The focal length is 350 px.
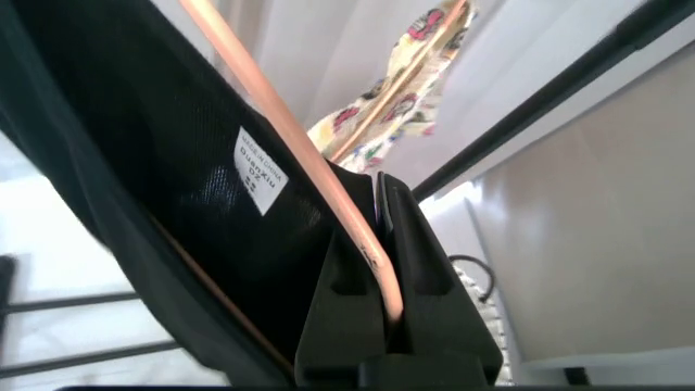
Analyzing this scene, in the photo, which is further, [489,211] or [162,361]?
[489,211]

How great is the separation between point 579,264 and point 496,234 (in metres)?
0.36

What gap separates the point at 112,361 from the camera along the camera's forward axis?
88.1cm

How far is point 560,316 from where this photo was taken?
4.191 feet

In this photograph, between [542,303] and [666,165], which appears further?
[542,303]

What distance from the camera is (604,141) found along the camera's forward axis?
1162 millimetres

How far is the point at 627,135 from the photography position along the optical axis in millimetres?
1104

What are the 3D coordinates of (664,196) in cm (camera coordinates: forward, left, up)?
(101.8, -93.9, -0.3)

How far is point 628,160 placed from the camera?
1099mm

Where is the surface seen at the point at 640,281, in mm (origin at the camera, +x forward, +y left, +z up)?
(1063, -908, -268)

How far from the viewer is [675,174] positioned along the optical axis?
3.269 ft

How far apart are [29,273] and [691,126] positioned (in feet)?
5.97

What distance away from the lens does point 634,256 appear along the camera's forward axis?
1.08m

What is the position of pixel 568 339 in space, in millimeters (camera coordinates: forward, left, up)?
(1252, -806, -524)

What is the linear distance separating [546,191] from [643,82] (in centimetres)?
45.6

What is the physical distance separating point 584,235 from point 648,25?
1.19 m

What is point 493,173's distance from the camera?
5.088 feet

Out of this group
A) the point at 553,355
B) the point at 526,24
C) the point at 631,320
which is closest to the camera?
the point at 526,24

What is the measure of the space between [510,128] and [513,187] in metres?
1.25

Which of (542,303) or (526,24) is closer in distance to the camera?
(526,24)

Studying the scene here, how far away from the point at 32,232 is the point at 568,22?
1.36m

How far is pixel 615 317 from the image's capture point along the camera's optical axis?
1.12 metres

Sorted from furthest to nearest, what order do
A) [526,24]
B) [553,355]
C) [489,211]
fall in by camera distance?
[489,211] > [553,355] > [526,24]
